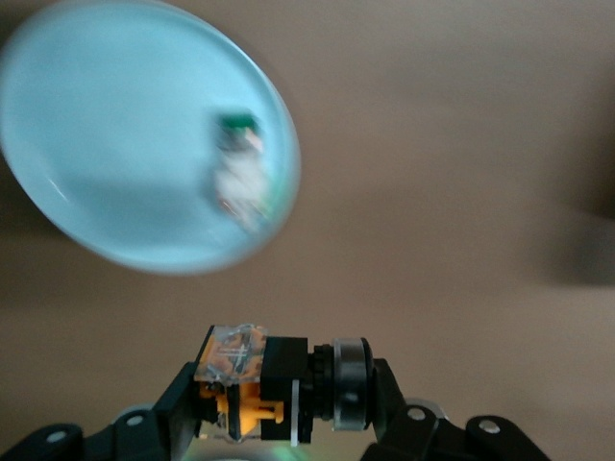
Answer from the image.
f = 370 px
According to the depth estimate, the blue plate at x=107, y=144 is 9.8 inches from the camera.
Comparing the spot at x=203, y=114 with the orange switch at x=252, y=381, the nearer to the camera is the orange switch at x=252, y=381.
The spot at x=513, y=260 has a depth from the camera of 14.3 inches.
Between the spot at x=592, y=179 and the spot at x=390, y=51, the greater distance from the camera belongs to the spot at x=592, y=179.
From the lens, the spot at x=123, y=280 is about 12.5 inches away.
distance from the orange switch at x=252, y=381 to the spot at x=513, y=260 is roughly 12.7 inches
